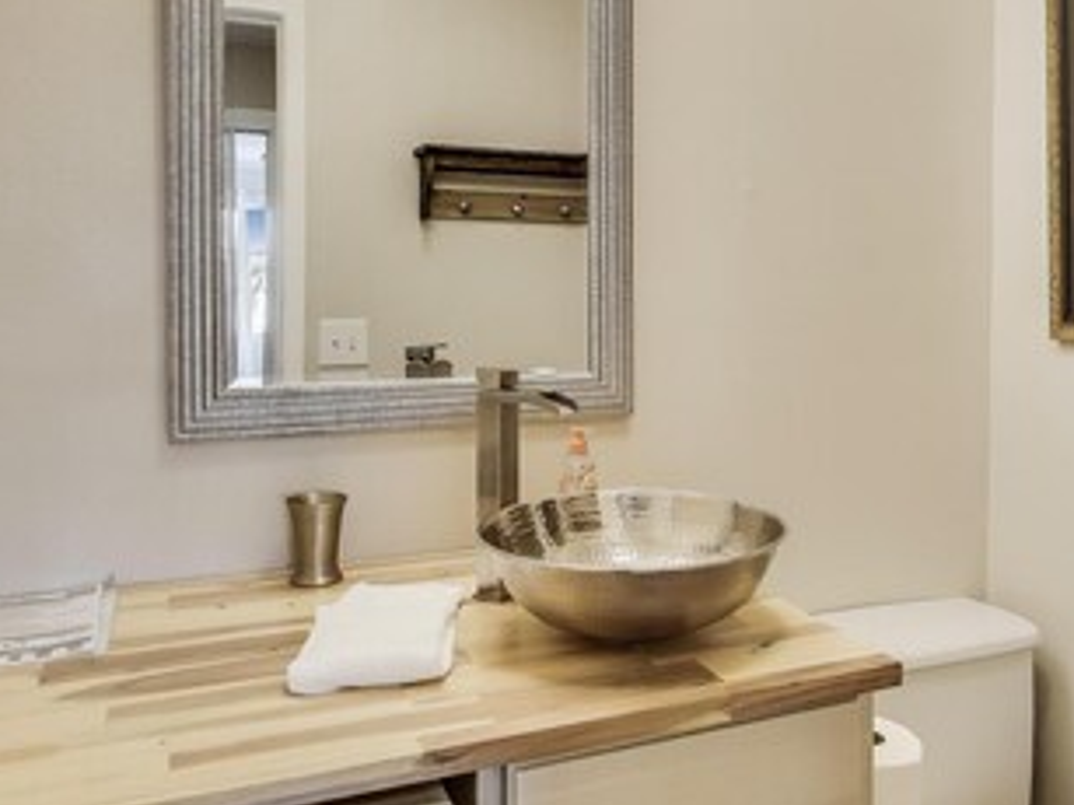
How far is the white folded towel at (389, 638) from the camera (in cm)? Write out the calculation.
Edge pixels: (285, 668), (455, 650)
Real size ≈ 19.1 cm
Apparent size = √((455 - 285)² + (668 - 650)²) = 171 px
Focal length ≈ 960 px
Distance from the camera = focal length × real size / apparent size = 960 × 19.1 / 171 = 107.2 cm
